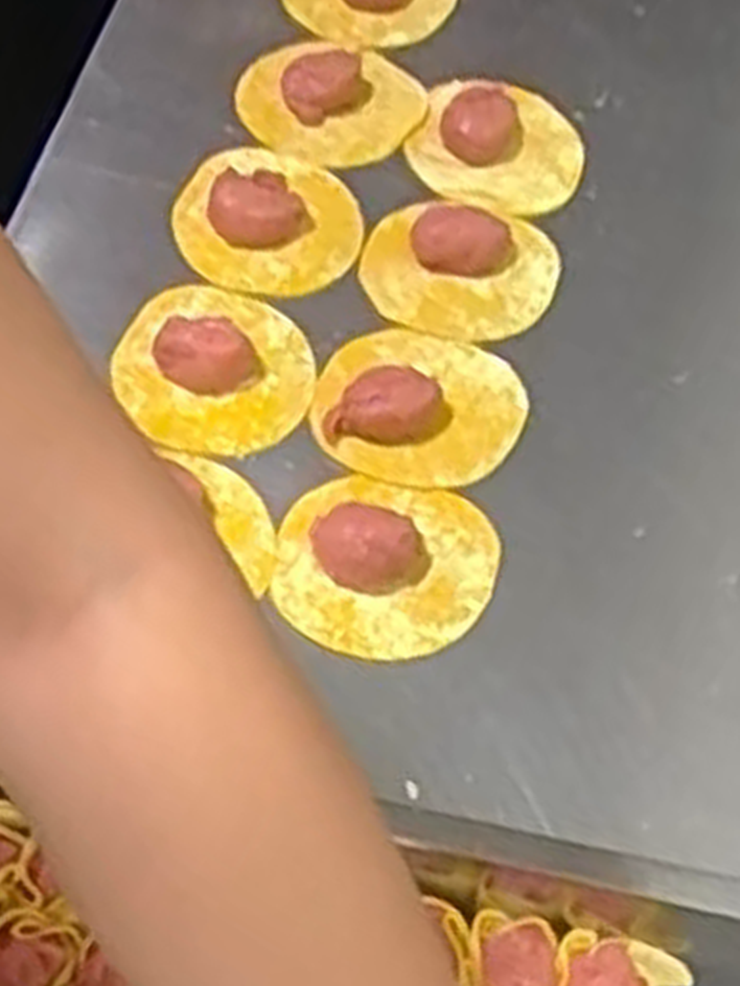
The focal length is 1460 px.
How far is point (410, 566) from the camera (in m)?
0.54
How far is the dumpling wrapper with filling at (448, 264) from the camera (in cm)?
64.3
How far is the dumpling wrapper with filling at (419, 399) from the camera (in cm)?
59.6
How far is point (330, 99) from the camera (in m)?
0.69
